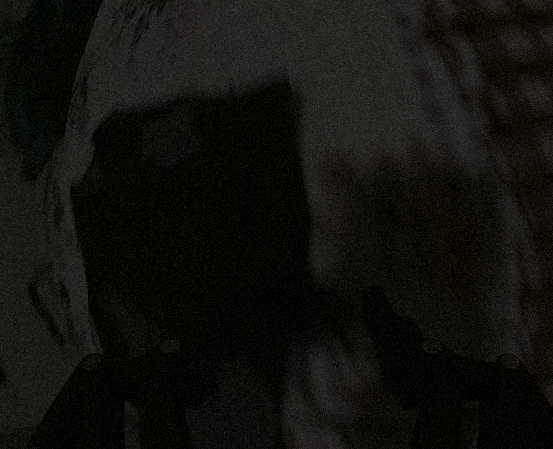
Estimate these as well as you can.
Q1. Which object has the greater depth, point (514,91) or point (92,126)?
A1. Between point (92,126) and point (514,91), the one that lies farther from the camera is point (92,126).

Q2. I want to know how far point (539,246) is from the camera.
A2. The camera depth at point (539,246) is 0.082 m.

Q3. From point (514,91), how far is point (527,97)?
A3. Taking depth into account, point (514,91) and point (527,97) are 0.007 m apart.

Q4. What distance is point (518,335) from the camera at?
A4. Measured from the camera, point (518,335) is 0.089 m away.

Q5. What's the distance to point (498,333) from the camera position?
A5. Seen from the camera, point (498,333) lies at a depth of 0.096 m.

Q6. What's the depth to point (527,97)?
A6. In camera coordinates, point (527,97) has a depth of 0.077 m.

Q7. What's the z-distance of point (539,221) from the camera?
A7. The range from the camera to point (539,221) is 0.082 m.

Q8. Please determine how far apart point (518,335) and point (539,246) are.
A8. Point (518,335) and point (539,246) sit about 0.045 m from each other.

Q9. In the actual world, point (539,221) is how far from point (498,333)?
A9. Point (539,221) and point (498,333) are 0.057 m apart.

